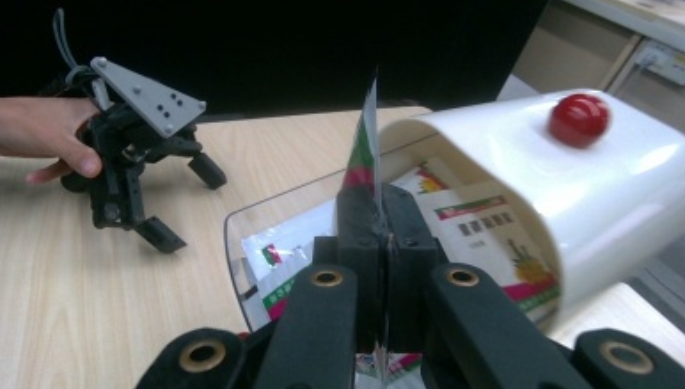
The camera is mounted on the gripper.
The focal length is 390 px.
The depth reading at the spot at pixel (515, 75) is 1742 millimetres.
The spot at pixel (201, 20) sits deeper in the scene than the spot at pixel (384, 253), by 643 millimetres.
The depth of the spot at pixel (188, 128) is 388 millimetres.
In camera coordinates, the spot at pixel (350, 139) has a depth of 539 millimetres.
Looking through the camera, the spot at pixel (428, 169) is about 241 millimetres away.
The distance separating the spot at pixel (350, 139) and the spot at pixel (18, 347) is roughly 407 millimetres.
